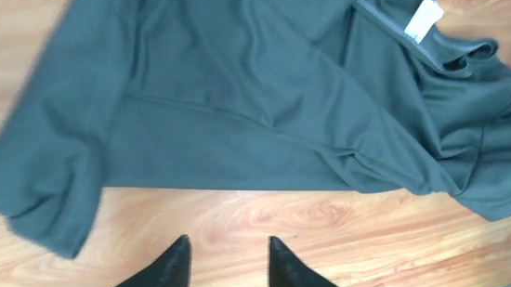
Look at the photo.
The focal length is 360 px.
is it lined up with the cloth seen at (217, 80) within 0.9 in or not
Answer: No.
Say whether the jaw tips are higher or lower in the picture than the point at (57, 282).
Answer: In the picture, the jaw tips appear higher than the point at (57, 282).
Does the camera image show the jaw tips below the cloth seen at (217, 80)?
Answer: Yes.
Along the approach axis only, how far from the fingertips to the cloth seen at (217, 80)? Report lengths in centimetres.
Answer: About 19.0 cm along the axis.
